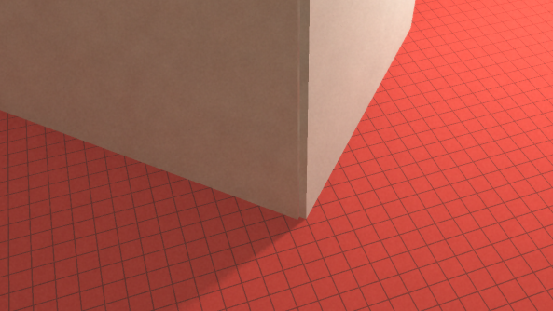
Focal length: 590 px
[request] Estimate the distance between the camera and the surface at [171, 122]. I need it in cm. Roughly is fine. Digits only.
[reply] 50
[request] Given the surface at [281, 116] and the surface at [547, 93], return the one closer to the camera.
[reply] surface at [281, 116]
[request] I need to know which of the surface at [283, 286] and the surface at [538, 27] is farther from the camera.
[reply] surface at [538, 27]
